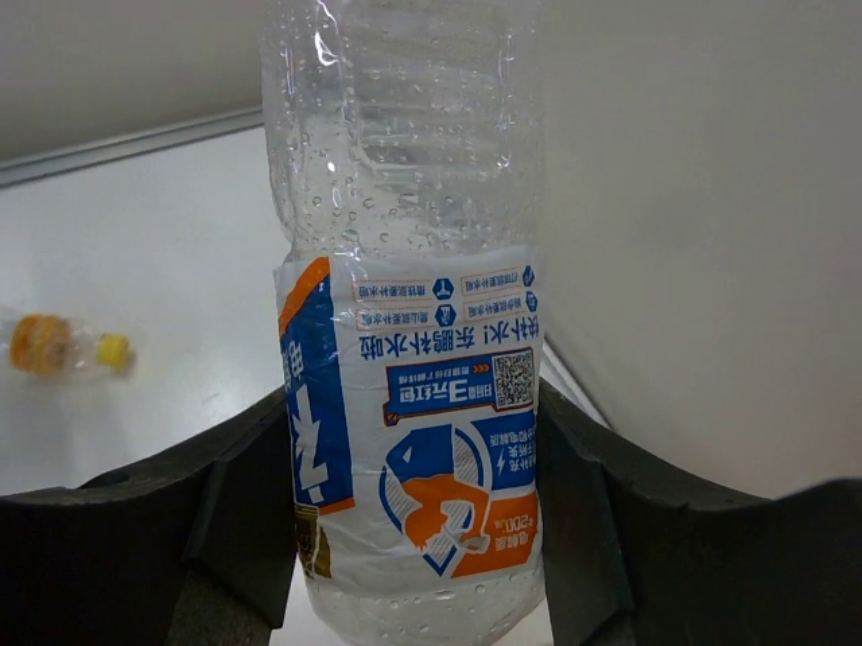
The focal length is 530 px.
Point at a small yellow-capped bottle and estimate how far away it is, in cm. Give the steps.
Location: (41, 343)
Edge pixels: (58, 376), (67, 317)
Span in the image = √((67 − 58)² + (376 − 317)²) = 60 px
Real span ≈ 5.8 cm
Distance from the camera = focal length × real span / span in the image = 530 × 5.8 / 60 = 51.2 cm
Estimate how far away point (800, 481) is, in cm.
40.8
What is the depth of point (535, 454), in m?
0.108
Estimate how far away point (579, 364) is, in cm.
60.4
